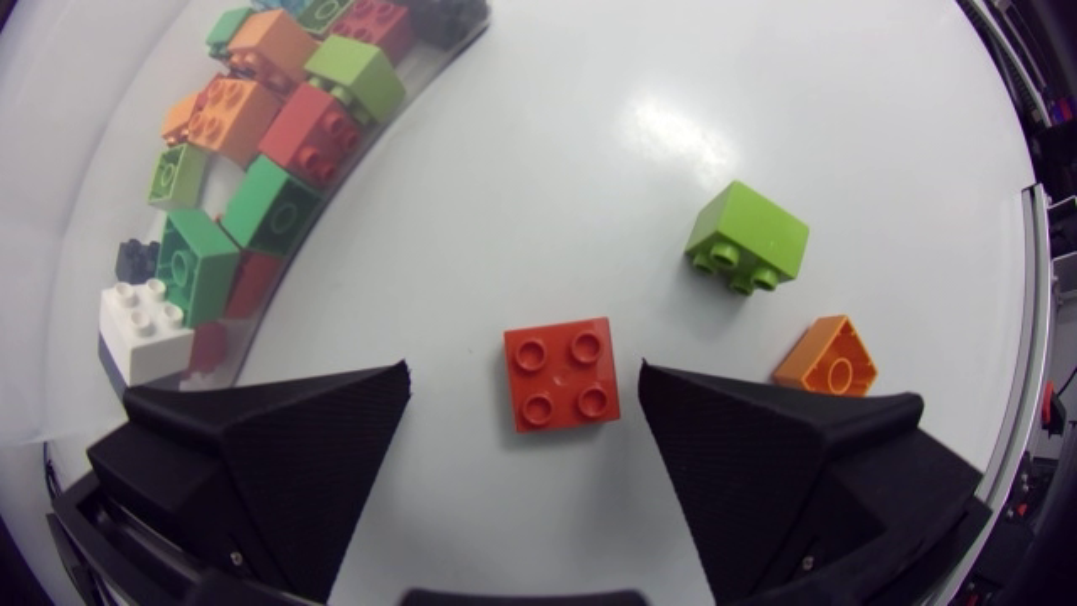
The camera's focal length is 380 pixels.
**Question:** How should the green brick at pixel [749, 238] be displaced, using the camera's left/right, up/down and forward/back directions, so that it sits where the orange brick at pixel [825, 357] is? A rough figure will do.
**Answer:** 4 centimeters to the right; 4 centimeters down; 1 centimeter forward.

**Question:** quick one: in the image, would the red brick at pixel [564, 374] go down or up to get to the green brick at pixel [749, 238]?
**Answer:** Up.

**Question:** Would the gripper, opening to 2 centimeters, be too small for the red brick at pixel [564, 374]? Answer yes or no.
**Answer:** Yes.

